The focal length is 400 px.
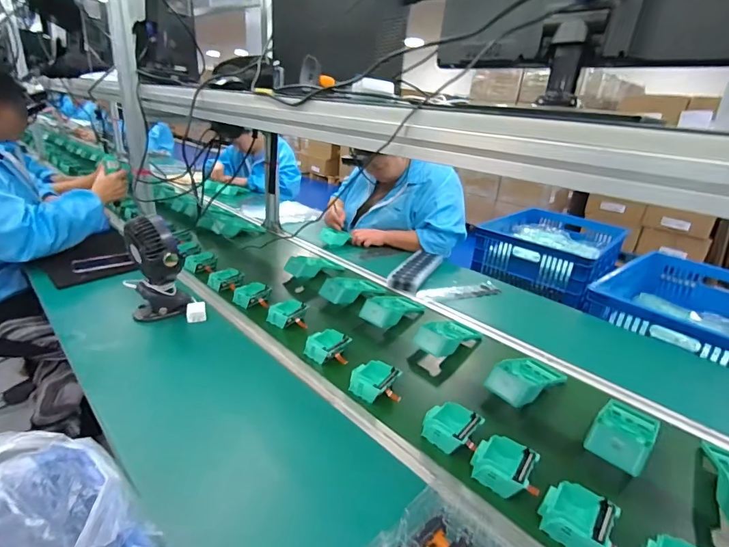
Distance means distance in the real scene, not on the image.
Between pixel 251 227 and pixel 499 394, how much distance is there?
3.866 feet

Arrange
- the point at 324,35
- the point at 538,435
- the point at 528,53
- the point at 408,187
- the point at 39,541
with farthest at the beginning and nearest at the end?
1. the point at 408,187
2. the point at 324,35
3. the point at 538,435
4. the point at 528,53
5. the point at 39,541

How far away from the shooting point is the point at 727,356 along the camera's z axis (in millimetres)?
1054

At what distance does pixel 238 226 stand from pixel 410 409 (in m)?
1.106

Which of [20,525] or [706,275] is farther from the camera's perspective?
[706,275]

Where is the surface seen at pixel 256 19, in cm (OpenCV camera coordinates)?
(-40.3, -94.7, 147.4)

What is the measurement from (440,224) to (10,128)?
1.446m

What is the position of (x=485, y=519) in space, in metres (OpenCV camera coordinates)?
(0.151, 0.309, 0.495)

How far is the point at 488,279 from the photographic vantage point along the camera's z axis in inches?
52.64

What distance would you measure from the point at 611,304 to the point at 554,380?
58.2 cm

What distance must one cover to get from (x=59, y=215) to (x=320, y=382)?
3.235ft

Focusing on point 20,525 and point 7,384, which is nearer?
point 20,525

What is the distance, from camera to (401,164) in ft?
4.979

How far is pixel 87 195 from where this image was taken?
1245mm

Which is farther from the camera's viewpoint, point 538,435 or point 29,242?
point 29,242

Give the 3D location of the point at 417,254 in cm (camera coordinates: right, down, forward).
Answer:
(19.1, -6.9, 141.7)

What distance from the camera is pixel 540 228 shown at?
2.200m

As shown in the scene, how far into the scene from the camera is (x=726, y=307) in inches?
63.25

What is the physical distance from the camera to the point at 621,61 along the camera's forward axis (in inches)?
18.77

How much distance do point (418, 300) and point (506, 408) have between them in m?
0.454

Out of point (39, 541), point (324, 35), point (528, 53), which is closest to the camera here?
point (39, 541)

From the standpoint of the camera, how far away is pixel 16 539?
432 mm

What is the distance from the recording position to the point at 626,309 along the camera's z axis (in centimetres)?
119.3
